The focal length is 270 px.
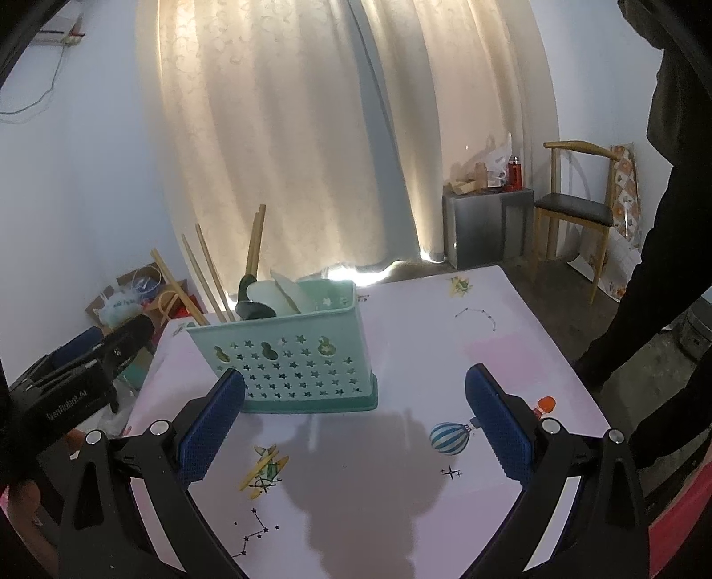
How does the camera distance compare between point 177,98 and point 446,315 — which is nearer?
point 446,315

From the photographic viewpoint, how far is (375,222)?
1.436m

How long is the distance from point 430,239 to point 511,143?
30.98 inches

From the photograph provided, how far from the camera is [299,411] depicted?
0.313 metres

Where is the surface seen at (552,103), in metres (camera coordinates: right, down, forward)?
(1.104, -1.050, 0.933)

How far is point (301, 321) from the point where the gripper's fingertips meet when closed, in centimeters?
12.8

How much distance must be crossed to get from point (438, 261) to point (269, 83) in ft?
4.337

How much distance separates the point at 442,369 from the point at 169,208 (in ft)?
5.081

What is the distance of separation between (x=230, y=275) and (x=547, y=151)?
1979 mm

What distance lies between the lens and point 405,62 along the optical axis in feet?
3.377

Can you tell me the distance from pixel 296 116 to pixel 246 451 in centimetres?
132.3

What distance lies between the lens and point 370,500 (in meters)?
0.202

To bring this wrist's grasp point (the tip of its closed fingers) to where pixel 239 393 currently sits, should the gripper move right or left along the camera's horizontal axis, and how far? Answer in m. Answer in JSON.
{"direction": "left", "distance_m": 0.050}

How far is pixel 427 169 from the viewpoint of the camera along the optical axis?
1.309 meters

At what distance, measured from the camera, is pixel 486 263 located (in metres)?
1.413

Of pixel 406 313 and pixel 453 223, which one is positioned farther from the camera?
pixel 453 223

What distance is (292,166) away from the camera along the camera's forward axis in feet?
3.994

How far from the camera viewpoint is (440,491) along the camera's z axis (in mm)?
194

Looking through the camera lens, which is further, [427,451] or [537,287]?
[537,287]

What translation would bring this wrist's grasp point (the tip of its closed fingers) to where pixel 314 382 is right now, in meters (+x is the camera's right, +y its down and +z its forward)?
(-0.044, 0.062, 0.163)

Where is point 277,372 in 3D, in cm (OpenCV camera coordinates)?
(-8.5, 8.7, 28.9)

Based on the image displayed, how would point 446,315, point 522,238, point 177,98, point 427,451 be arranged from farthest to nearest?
1. point 522,238
2. point 177,98
3. point 446,315
4. point 427,451

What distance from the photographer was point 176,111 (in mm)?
942

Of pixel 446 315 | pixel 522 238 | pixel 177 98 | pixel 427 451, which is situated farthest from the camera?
pixel 522 238

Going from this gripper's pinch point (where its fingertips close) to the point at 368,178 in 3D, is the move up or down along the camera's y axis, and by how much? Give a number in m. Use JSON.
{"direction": "up", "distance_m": 0.617}

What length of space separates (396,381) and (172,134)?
151.2 cm

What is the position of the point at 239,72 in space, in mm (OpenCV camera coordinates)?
(-551, -1065, 913)
